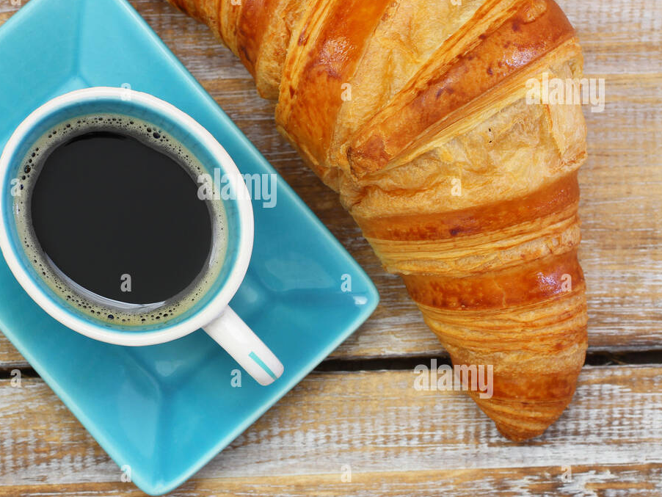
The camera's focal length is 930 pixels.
Width of the white coffee cup at column 235, row 212 please. Give it in millimetres. Roughly is fine. Write numbers in words.
Answer:
fifty-seven millimetres
Can you estimate how wide the cup rim actually is, in millimetres? Roughly is fine. Write numbers in words.
Answer:
sixty-six millimetres
How broad is the cup of black coffee at column 129, row 224, in millimetres? Roughly is fine. Write numbers in words.
Answer:
sixty-one millimetres
how long is the cup of black coffee at column 129, row 224
Give it in millimetres. Roughly is fine. Write numbers in words.
Answer:
ninety-two millimetres
What's the length of the vector from the croissant at column 411, row 121 to the cup of black coffee at column 129, row 224, in millimetres? Roughly is fine. Write numbers in words.
Answer:
seventy-six millimetres
How long does the white coffee cup at column 235, row 212 measure from end to end, in millimetres? Roughly is fine. Write numbers in words.
Answer:
eighty-seven millimetres
